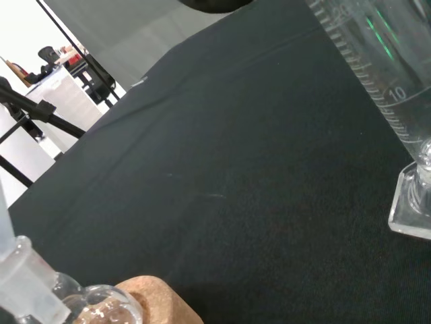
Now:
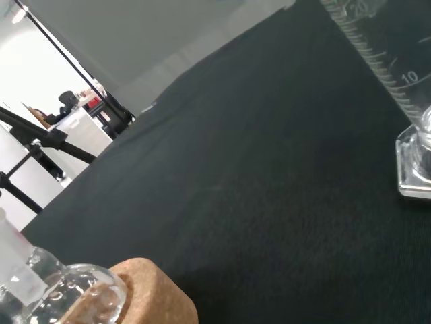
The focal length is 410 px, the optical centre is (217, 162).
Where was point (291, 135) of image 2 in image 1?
[295, 148]
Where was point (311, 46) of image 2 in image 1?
[312, 44]
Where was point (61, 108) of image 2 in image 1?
[42, 67]
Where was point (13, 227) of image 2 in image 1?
[37, 257]
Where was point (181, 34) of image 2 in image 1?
out of view
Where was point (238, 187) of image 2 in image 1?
[241, 197]
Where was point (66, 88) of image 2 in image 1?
[46, 43]
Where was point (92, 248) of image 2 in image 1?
[90, 240]
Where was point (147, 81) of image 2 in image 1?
[133, 45]
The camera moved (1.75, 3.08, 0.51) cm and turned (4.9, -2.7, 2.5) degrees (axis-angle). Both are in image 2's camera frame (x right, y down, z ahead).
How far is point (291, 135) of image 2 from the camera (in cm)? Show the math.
In image 1: (295, 148)
Lens distortion: small
Without the rotation = (295, 148) rotated by (-4.9, 2.7, -2.5) degrees = (315, 179)
Shift in y = 179 - 135 = 44 px
Pixels from centre = 179 - 162 = 17 px
Depth = (focal length * move down - pixels from centre * move ahead) / shift = (410 * 3.08 - 17 * 0.51) / 44 = (1262.8 - 8.67) / 44 = 1254.13 / 44 = 28.5 cm
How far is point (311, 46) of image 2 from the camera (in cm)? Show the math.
In image 1: (312, 44)
Lens distortion: small
Without the rotation = (312, 44) rotated by (-4.9, 2.7, -2.5) degrees = (326, 76)
Shift in y = 76 - 46 = 30 px
Pixels from centre = 76 - 162 = -86 px
Depth = (focal length * move down - pixels from centre * move ahead) / shift = (410 * 3.08 - (-86) * 0.51) / 30 = (1262.8 - (-43.86)) / 30 = 1306.66 / 30 = 43.6 cm
